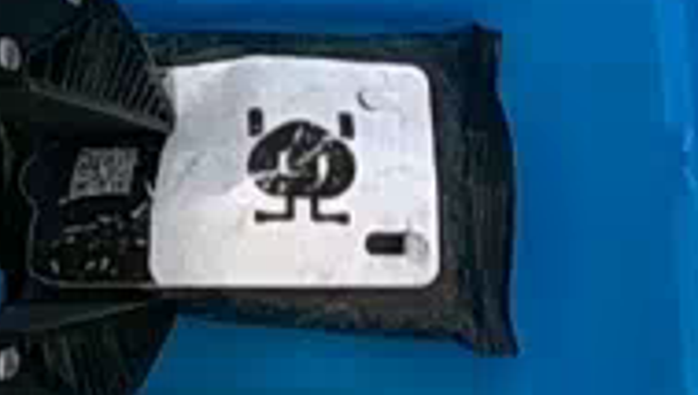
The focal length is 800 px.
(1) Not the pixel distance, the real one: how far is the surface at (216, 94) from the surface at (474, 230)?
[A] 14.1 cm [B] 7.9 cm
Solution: [B]
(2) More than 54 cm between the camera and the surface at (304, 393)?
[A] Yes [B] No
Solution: [B]
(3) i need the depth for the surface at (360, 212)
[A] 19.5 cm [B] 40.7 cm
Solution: [A]
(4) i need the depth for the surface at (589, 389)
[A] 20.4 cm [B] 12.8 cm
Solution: [A]
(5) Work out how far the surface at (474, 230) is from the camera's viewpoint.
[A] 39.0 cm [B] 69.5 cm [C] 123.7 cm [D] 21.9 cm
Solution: [D]
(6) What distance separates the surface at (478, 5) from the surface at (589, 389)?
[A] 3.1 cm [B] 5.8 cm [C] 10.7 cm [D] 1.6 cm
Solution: [C]
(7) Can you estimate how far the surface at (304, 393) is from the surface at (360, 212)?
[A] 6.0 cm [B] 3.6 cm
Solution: [A]
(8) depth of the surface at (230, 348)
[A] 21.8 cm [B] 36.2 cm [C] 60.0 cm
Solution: [A]
